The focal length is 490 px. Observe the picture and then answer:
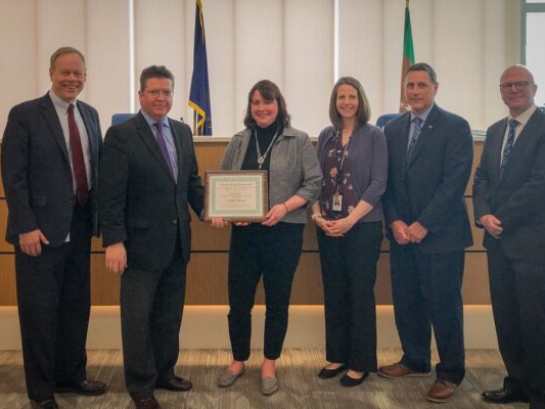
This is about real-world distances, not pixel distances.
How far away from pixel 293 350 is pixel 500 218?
1532 millimetres

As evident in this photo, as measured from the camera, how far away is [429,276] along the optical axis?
2.36 meters

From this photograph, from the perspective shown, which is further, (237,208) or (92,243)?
(92,243)

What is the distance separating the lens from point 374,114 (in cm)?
554

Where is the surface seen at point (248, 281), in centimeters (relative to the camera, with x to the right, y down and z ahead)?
(-11, 38, 240)

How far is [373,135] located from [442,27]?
146 inches

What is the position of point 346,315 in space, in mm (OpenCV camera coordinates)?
(378, 569, 2520)

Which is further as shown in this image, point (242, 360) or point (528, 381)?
point (242, 360)

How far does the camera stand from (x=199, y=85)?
15.7 feet

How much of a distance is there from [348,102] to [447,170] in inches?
22.6

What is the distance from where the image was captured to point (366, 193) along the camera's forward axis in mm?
2346

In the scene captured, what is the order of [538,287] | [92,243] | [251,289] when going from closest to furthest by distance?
[538,287]
[251,289]
[92,243]

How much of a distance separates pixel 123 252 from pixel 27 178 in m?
0.54

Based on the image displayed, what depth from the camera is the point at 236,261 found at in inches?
94.4

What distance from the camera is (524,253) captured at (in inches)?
81.4

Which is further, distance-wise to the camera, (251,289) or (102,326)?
(102,326)

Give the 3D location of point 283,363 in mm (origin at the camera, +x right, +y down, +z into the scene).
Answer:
(65, 917, 2847)

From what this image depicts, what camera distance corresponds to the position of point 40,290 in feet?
7.11

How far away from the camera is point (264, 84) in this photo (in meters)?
2.34

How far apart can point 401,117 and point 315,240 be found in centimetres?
90

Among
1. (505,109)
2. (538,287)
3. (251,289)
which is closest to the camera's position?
(538,287)

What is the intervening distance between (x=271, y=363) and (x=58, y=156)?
1.41 m

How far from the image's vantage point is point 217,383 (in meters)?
2.54
